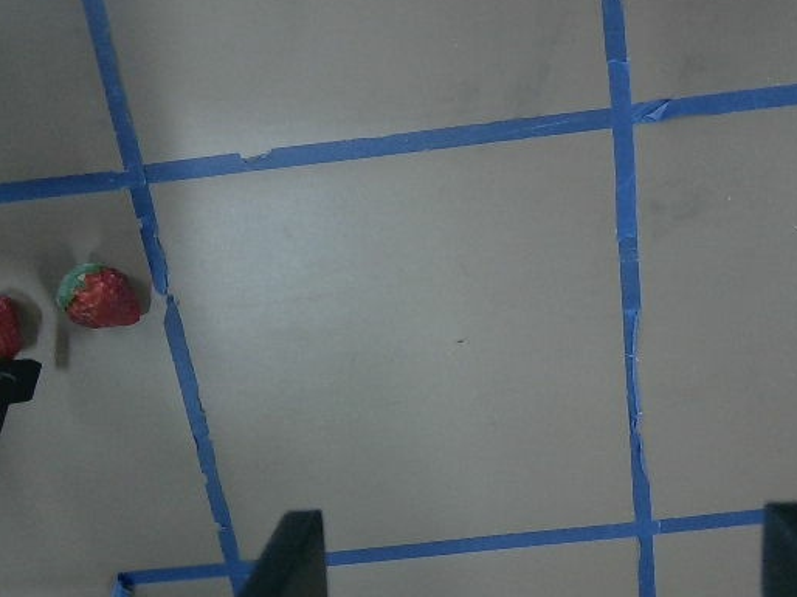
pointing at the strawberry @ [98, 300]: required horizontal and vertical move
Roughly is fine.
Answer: About 8in to the left and 1in up.
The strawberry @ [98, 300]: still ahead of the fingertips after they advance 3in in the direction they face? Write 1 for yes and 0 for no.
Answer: 1
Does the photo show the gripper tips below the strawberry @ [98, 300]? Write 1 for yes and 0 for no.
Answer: 1.
